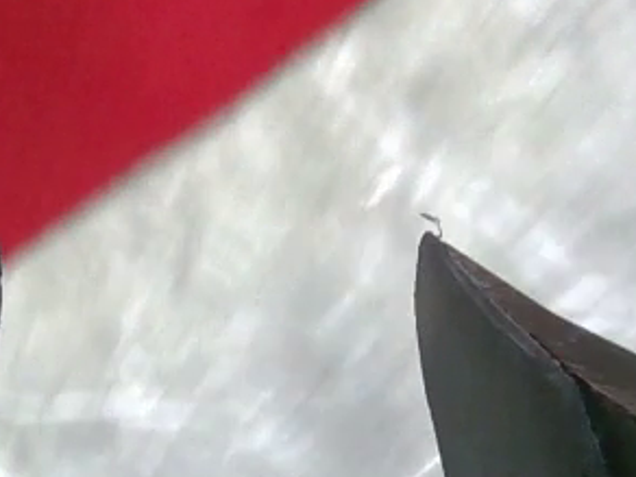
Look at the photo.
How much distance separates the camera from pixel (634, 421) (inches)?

~3 inches

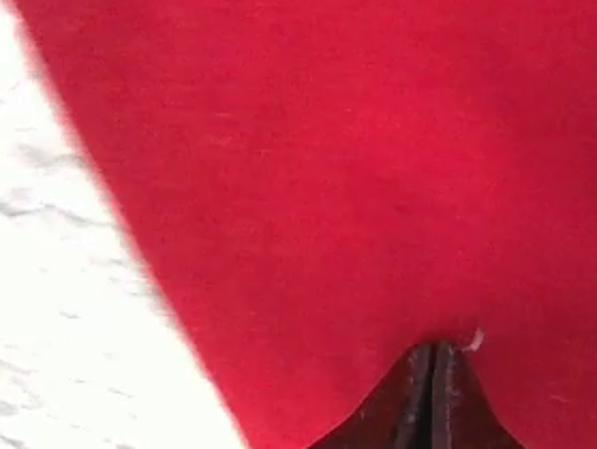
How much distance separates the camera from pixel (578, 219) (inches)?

~5 inches

